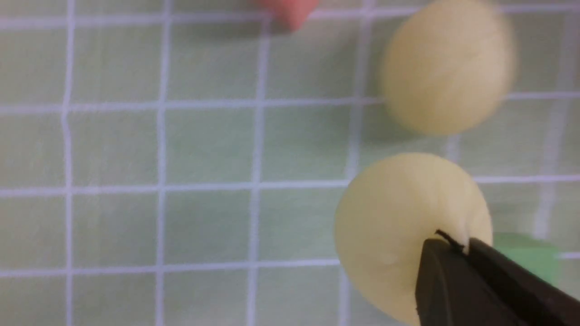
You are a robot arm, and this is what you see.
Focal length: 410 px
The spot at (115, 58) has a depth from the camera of 21.4 cm.
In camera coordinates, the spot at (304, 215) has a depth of 21.5 cm.
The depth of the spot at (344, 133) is 21.2 cm.
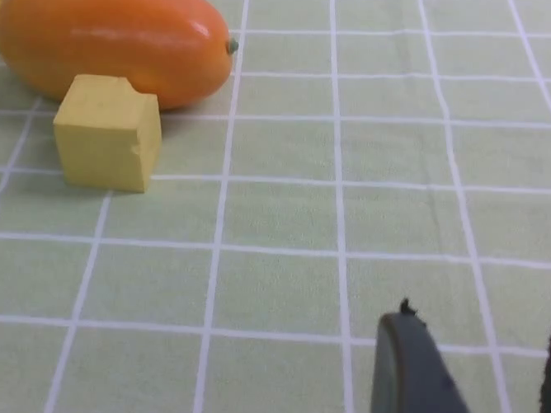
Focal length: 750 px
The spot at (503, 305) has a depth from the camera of 26.9 cm.
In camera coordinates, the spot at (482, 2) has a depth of 40.8 cm.
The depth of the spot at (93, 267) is 27.8 cm.
